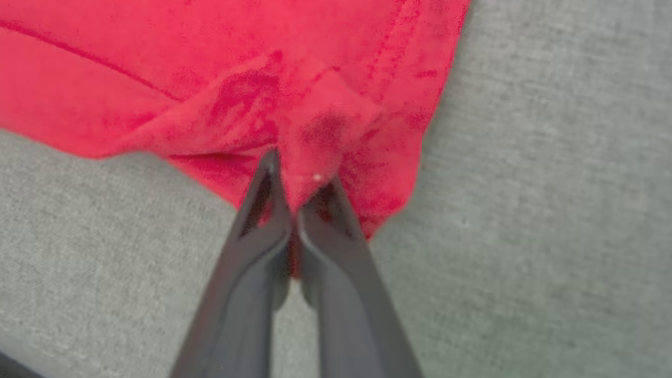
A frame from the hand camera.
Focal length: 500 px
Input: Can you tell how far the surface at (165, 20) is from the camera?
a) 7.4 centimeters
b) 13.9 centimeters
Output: b)
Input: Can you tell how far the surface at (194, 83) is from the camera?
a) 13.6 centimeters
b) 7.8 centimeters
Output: a)
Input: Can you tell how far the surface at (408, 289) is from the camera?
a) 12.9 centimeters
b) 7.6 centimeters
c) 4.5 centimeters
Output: a)
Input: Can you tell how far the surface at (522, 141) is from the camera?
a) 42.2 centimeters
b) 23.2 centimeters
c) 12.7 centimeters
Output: c)
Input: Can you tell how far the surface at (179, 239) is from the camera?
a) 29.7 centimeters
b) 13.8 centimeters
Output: b)
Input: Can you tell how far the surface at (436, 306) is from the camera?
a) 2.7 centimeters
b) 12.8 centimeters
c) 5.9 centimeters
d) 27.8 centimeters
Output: b)
